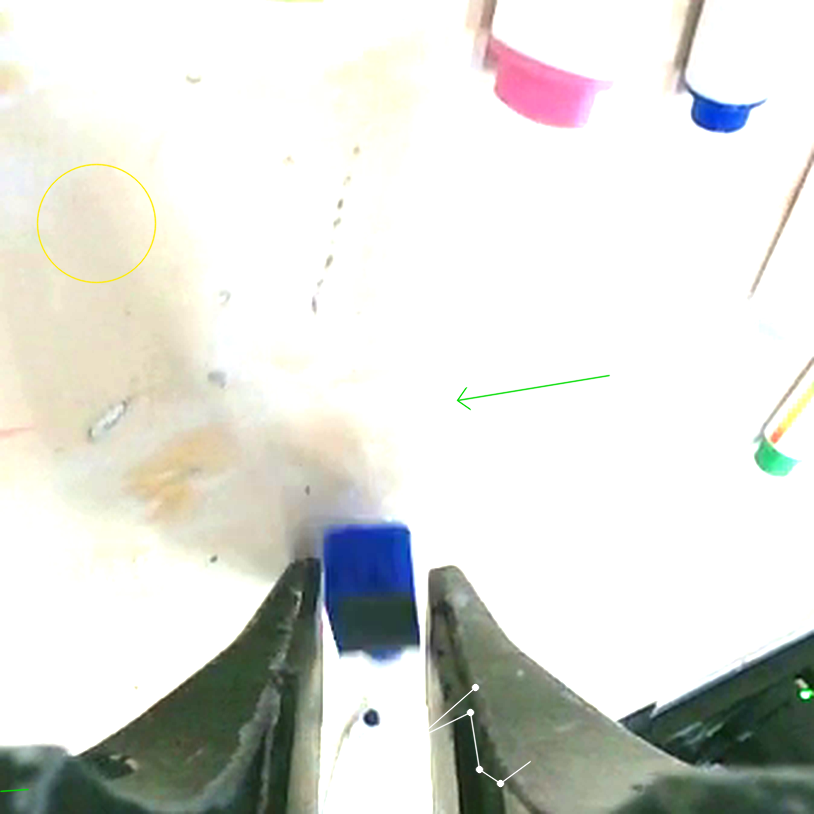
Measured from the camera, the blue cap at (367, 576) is 14.3 cm away.
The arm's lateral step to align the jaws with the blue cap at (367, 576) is 0.2 cm to the left.
